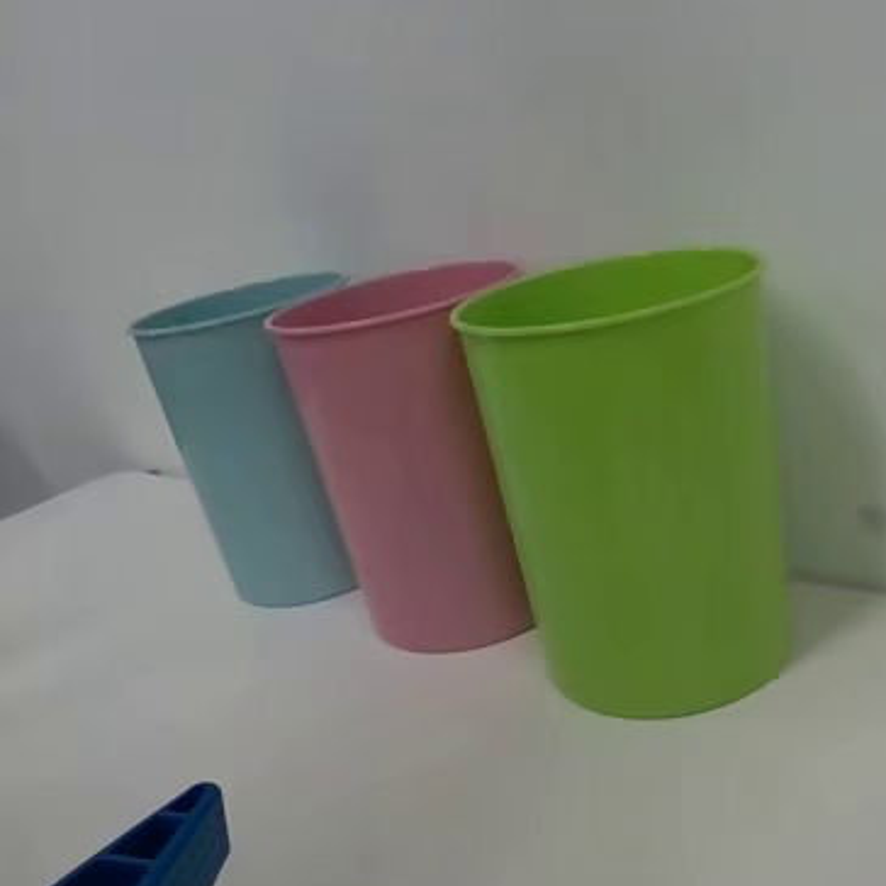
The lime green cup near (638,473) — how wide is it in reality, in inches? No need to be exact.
6 inches
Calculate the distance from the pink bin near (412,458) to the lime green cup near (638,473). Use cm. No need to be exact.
17 centimeters
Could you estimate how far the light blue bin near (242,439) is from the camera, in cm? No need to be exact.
68 centimeters
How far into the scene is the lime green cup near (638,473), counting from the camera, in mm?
469 millimeters
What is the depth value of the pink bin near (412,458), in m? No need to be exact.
0.58 meters
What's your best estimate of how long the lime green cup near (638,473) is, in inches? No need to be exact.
11 inches
